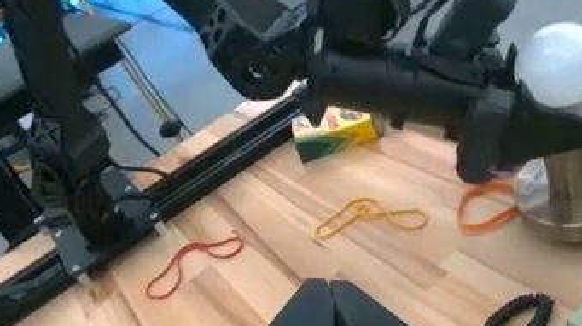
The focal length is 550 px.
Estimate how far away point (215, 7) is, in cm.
41.5
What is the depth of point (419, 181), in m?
0.568
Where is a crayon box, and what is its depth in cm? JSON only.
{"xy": [338, 130], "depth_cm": 66.1}
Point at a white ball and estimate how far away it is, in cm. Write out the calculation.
Location: (560, 60)
Edge pixels: (561, 23), (561, 108)
Span in pixels = 108 - 23 = 85 px
Real span ~ 5.7 cm
Depth = focal length * real span / span in pixels = 550 * 5.7 / 85 = 36.9 cm
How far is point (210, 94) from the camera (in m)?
3.155
